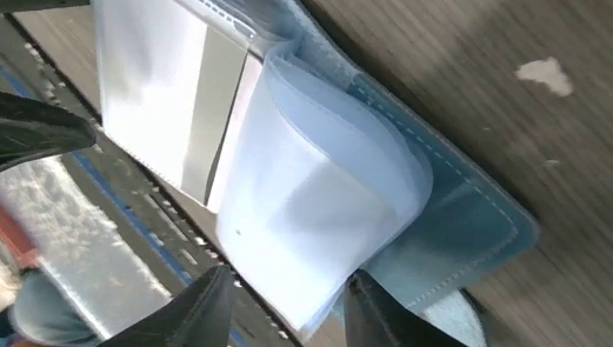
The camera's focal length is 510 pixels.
Give me the depth of the card holder at (461,222). The camera is separated from the card holder at (461,222) by 13.2 centimetres.
What depth would a depth sensor at the camera report for the point at (384,192)? By my estimate, the point at (384,192) is 12.2 centimetres from the camera.
Which is further off, the point at (335,278) or the point at (285,114)? Between the point at (285,114) and the point at (335,278), the one that lies farther from the camera is the point at (335,278).
What depth does the camera see the point at (131,66) at? Seen from the camera, the point at (131,66) lies at a depth of 16.3 centimetres.
